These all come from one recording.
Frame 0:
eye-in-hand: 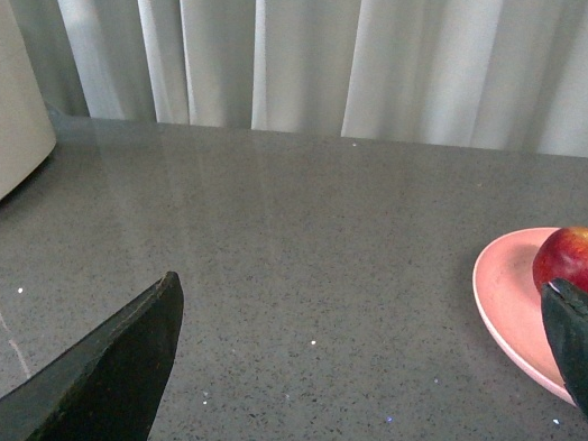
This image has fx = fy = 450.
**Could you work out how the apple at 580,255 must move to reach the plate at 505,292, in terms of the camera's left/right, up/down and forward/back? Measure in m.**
0.046 metres to the left, 0.042 metres down, 0.046 metres forward

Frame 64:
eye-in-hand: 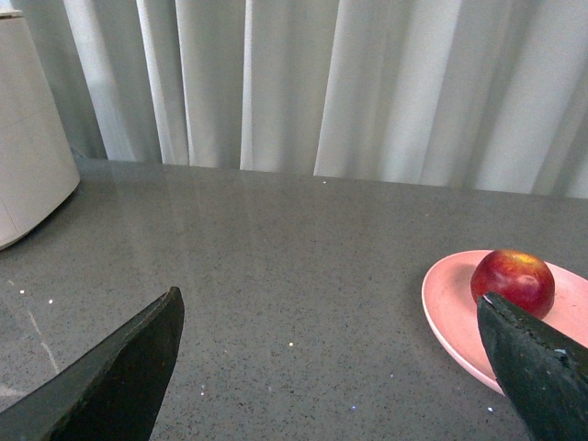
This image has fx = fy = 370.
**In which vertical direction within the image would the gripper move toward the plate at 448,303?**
down

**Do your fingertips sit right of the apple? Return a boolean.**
false

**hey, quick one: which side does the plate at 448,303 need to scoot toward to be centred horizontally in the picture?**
left

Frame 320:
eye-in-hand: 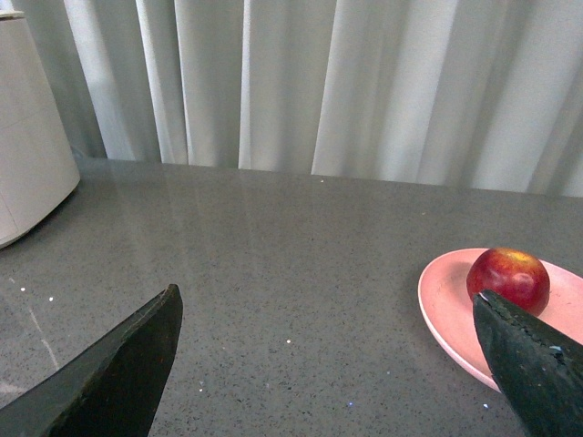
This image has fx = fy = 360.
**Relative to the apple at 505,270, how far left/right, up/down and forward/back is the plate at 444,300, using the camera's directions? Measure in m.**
0.046 metres to the left, 0.042 metres down, 0.047 metres forward

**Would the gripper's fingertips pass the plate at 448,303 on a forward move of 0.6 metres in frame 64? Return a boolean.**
true

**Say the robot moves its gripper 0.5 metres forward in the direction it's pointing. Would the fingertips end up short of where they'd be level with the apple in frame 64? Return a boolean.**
false

